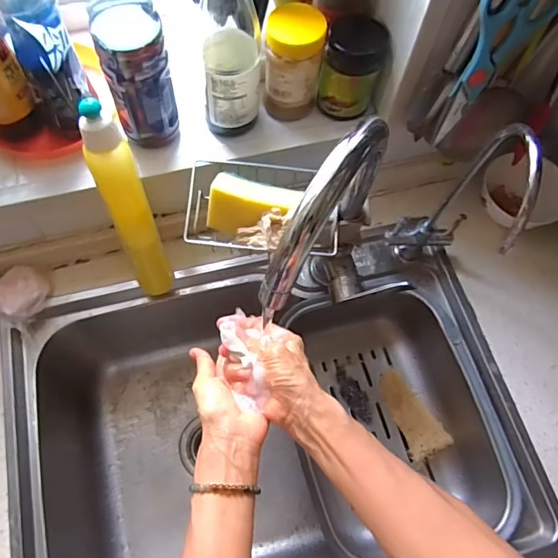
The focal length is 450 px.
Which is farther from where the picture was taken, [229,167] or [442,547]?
[229,167]

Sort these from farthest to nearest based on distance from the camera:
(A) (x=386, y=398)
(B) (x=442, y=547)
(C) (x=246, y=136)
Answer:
1. (A) (x=386, y=398)
2. (C) (x=246, y=136)
3. (B) (x=442, y=547)

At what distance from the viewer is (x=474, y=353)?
1.990ft

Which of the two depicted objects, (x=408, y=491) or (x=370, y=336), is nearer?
(x=408, y=491)

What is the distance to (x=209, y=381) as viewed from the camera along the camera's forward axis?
16.85 inches

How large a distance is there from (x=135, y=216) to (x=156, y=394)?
15.83 inches

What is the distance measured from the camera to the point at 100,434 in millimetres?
707

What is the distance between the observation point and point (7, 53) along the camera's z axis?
470mm

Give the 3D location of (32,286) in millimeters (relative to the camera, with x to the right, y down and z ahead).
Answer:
(-333, 13, 586)

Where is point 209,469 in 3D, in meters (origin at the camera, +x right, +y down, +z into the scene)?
(-0.062, 0.169, 0.382)

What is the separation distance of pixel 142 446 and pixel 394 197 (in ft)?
1.87

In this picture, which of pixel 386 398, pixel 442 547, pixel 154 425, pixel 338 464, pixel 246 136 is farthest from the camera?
pixel 154 425

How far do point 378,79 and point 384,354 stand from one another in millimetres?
387

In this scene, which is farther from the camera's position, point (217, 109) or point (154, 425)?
point (154, 425)

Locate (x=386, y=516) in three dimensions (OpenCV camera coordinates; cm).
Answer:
(8.7, 19.5, 35.9)

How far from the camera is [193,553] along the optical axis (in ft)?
1.13

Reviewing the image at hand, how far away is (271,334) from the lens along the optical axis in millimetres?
457

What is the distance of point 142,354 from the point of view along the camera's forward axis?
2.583 feet

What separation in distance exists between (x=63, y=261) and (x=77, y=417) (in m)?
0.26

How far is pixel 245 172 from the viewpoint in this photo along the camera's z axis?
20.83 inches

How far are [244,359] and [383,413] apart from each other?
0.32 m

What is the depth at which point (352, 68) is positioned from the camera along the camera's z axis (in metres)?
0.53

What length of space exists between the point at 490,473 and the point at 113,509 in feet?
1.82
